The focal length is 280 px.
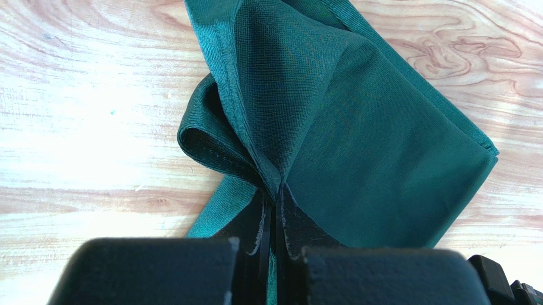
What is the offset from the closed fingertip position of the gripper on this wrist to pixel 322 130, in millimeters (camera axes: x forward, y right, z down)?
(7, 27, -33)

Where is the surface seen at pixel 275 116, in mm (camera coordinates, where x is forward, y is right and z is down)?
(142, 0, -20)

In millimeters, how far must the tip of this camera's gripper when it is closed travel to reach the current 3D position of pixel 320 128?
44

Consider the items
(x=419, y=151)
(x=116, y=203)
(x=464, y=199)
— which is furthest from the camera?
(x=464, y=199)

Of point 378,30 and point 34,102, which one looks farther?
point 378,30

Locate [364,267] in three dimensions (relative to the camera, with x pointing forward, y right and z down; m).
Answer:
(0.031, 0.010, 0.013)

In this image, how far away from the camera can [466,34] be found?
0.506 feet

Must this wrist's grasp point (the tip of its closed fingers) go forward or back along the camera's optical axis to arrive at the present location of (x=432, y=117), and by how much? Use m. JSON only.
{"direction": "forward", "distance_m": 0.019}

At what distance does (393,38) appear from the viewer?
144 millimetres

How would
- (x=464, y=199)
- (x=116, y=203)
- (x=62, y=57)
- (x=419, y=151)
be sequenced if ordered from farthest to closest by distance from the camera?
(x=464, y=199) > (x=419, y=151) > (x=116, y=203) > (x=62, y=57)

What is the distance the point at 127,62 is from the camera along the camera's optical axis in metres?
0.117

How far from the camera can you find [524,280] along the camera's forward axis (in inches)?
10.80

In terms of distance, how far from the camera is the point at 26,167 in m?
0.121

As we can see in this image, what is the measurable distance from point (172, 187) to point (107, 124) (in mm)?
43

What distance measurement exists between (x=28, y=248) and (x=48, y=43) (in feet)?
0.326

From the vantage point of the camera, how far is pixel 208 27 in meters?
0.114

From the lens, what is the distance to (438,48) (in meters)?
0.153

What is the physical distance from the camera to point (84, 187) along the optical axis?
0.429 ft

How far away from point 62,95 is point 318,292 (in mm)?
133

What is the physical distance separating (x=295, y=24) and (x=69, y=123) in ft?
0.362

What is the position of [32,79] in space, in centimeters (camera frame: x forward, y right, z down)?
(11.0, -9.8, -3.1)

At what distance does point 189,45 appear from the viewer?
0.395 ft

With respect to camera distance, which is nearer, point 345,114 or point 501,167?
point 345,114

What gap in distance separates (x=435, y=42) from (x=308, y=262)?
0.538ft

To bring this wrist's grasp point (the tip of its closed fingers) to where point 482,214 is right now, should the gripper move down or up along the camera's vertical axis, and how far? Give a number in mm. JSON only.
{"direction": "down", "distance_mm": 28}

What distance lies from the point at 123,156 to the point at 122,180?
0.043ft
